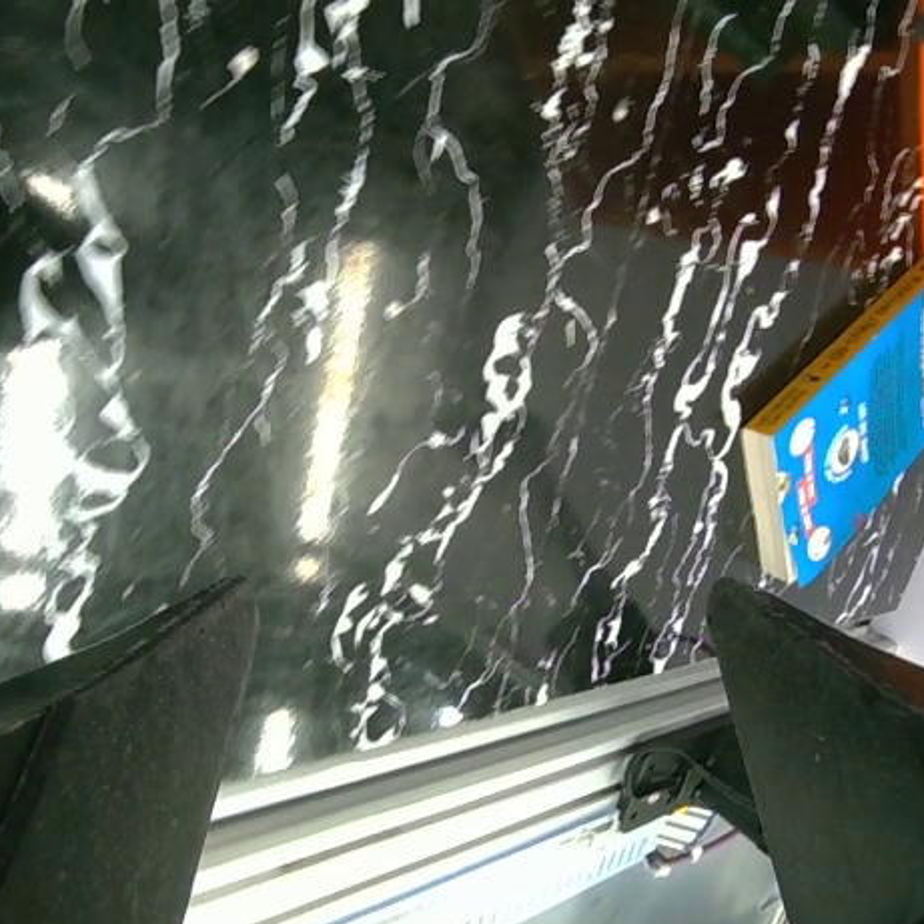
The arm's lateral step to align the jaws with the book located at x=836, y=439 is 8.4 in right.
The along-axis distance from the fingertips to the book located at x=836, y=439 works out to 10.3 in.
